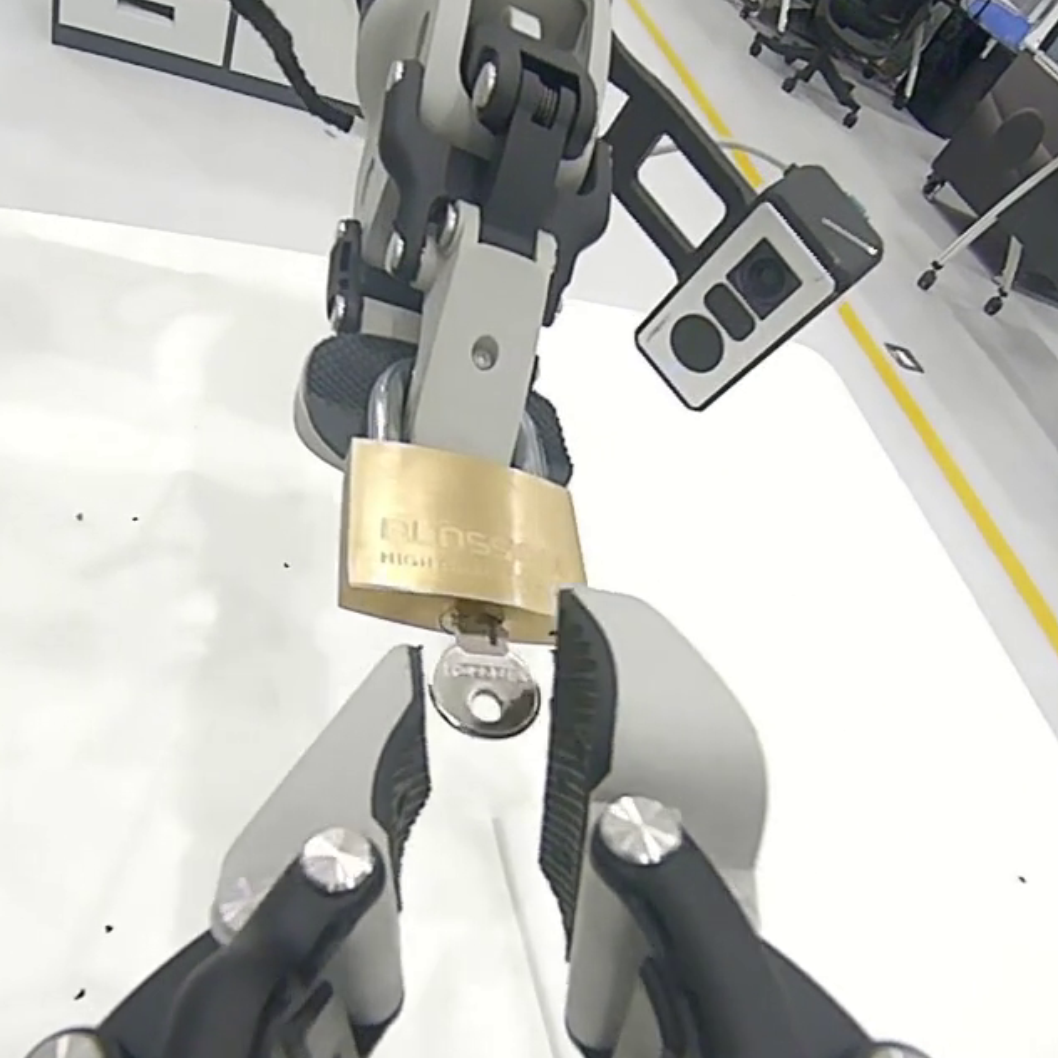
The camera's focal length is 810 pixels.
The true width of the silver key is 18mm.
The estimated depth of the brass padlock from the camera is 146mm.
Looking through the camera, the silver key is about 146mm away.
